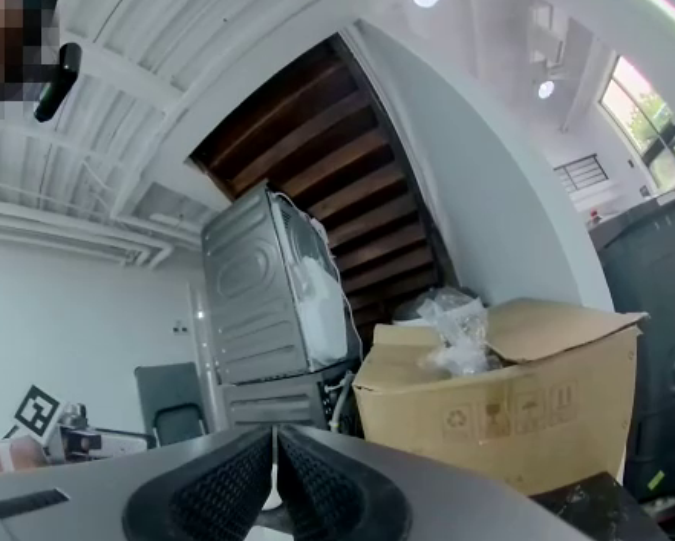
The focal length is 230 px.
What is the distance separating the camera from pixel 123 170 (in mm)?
1348

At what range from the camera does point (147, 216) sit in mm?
1713

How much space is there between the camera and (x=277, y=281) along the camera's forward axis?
877 millimetres

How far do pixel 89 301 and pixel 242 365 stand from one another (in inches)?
75.00

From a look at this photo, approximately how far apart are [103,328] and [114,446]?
2102 millimetres

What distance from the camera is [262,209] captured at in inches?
38.51

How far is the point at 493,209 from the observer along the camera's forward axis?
3.030 ft

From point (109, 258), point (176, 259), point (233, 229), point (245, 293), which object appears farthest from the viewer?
point (176, 259)

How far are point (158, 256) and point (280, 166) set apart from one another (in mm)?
1590

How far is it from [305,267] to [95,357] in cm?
201.7

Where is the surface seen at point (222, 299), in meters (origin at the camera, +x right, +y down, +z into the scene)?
(-0.521, 0.125, 0.963)

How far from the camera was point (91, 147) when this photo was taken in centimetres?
103.6

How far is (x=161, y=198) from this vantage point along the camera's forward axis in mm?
1776

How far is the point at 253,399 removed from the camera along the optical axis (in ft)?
2.614

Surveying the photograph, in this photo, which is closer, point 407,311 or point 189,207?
point 407,311

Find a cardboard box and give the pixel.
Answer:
(507, 399)

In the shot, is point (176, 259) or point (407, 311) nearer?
point (407, 311)

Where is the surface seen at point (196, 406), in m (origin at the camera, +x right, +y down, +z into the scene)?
(-1.331, 1.317, 1.720)
